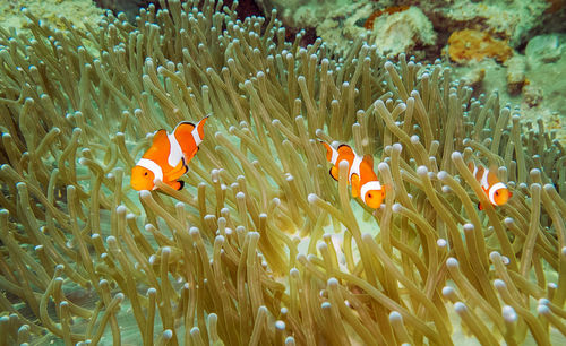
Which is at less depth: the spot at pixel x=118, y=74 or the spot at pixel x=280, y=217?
the spot at pixel x=280, y=217

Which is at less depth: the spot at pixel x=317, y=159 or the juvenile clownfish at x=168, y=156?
the juvenile clownfish at x=168, y=156

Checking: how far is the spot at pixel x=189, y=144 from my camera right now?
~0.367m

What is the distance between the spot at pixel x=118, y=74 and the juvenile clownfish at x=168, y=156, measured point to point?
~0.189m

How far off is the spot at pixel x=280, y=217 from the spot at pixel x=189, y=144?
~0.083m

